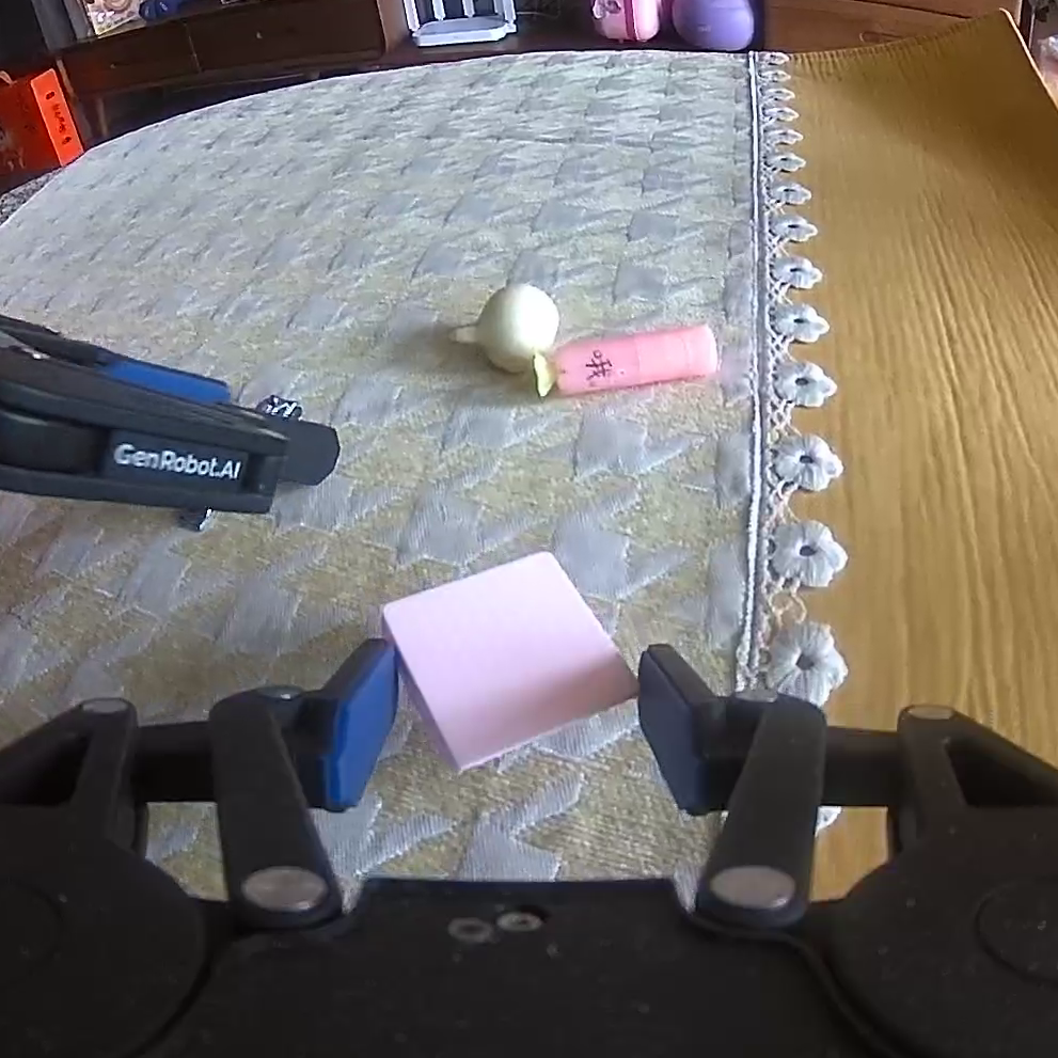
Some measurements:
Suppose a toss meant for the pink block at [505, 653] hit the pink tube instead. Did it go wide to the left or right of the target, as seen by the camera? right
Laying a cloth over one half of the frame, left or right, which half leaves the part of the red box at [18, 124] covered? left
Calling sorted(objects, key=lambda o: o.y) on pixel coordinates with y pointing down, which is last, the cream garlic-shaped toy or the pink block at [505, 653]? the pink block
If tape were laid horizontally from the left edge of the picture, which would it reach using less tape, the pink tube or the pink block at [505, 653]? the pink block
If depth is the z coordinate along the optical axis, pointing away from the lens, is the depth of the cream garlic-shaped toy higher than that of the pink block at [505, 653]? yes
